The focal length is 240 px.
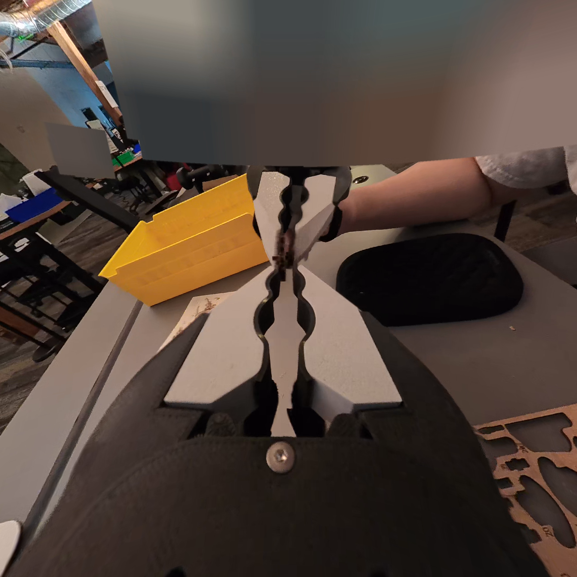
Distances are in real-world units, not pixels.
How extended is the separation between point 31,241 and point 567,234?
127.46 inches

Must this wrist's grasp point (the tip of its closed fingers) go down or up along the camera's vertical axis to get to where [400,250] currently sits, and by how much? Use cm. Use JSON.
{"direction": "up", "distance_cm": 3.4}

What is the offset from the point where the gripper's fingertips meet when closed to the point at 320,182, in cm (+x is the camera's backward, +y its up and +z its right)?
(-4.7, 7.3, 2.7)

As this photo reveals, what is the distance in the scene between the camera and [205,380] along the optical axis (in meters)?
0.070

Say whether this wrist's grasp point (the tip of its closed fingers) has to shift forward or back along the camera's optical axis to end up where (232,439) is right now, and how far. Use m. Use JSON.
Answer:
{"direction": "back", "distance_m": 0.099}

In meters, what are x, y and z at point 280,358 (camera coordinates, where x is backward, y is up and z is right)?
(-0.287, -0.083, -0.009)

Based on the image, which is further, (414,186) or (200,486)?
(414,186)

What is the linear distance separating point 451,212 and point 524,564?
374 mm

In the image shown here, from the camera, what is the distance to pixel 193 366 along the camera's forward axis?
2.93 inches

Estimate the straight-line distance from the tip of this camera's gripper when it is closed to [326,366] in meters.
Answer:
0.088

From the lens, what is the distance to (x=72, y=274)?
1993mm

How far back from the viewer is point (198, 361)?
7.6 cm

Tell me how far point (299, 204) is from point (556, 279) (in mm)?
262

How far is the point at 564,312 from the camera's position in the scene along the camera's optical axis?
21.5cm

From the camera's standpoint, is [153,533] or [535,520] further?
[535,520]

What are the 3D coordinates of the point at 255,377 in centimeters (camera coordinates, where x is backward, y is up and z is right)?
(-7.1, -2.6, -1.0)

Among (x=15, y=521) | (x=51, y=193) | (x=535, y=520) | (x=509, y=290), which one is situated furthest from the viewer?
(x=51, y=193)

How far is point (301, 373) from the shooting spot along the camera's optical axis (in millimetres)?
73

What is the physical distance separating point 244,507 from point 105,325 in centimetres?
57.9

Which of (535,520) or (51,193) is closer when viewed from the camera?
(535,520)

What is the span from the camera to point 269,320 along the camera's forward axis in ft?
0.353

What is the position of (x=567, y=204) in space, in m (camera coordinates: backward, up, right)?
(-1.214, 0.420, 1.399)

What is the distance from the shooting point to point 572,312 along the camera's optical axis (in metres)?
0.213

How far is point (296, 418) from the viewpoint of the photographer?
0.759 ft

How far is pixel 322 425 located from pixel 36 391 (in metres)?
0.506

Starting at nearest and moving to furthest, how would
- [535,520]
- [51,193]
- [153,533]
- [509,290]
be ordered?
[153,533]
[535,520]
[509,290]
[51,193]

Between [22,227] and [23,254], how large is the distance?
0.185m
